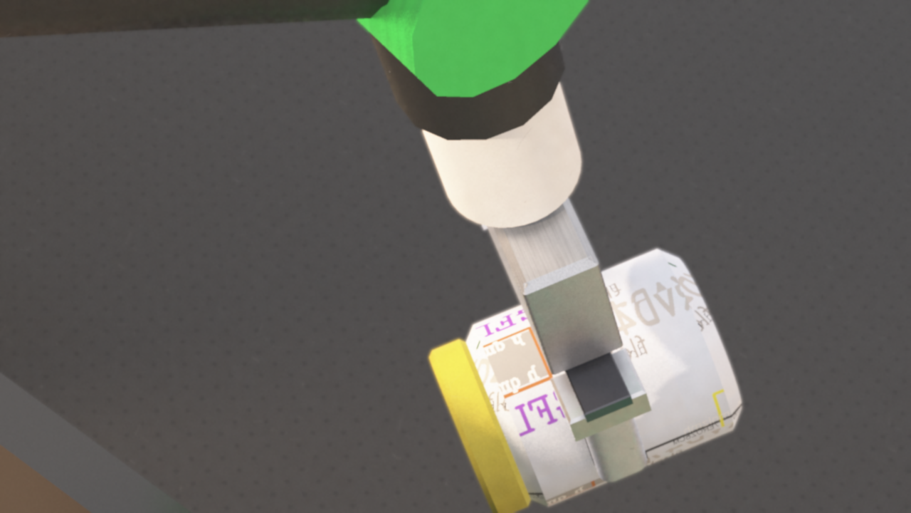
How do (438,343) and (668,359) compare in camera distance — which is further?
(438,343)

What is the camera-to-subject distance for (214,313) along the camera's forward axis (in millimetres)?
2245

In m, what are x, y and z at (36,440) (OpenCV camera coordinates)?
(-0.124, 0.055, 0.680)

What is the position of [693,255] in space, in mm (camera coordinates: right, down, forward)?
(250, -1, 2400)

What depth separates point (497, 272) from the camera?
2340 millimetres

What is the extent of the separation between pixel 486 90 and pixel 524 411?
0.201 metres

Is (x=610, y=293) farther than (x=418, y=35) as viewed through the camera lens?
Yes

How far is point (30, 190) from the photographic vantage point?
232.6 cm

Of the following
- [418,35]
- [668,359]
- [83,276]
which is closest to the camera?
[418,35]

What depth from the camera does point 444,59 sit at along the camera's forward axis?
0.629m

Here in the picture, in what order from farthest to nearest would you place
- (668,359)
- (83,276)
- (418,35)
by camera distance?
(83,276) > (668,359) > (418,35)

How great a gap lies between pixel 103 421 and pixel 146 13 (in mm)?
1614

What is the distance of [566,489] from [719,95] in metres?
1.784

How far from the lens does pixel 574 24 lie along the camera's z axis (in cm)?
263.9

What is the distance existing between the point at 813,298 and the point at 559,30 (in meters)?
1.761

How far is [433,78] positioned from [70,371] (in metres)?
1.584

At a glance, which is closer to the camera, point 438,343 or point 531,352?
point 531,352

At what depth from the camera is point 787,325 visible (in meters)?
2.348

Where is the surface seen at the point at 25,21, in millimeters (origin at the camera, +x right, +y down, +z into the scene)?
(-98, -54, 523)

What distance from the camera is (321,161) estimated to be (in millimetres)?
2418

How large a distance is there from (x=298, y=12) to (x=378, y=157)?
1.840m

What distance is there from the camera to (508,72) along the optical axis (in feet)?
2.146

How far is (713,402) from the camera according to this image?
0.832m
